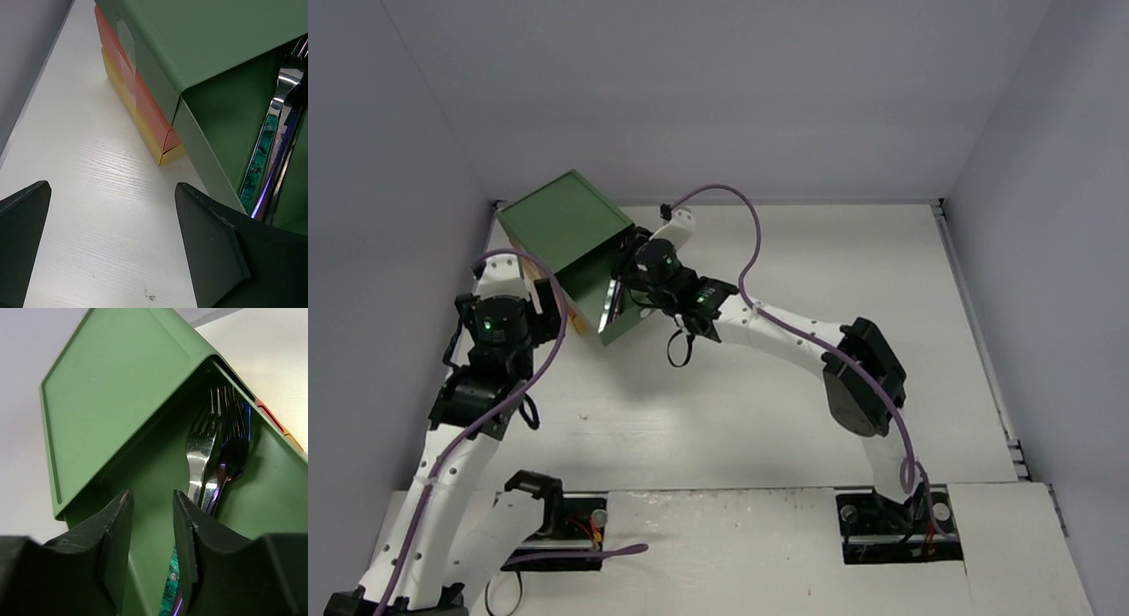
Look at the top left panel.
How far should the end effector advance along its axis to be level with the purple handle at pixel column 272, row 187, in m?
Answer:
Close to 0.044 m.
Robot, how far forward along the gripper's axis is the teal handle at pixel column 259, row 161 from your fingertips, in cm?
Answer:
Looks like 6.8 cm.
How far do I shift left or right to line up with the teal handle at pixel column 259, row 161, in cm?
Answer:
Maybe 13.7 cm right.
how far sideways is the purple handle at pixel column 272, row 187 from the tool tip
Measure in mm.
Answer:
Estimate: 145 mm right.
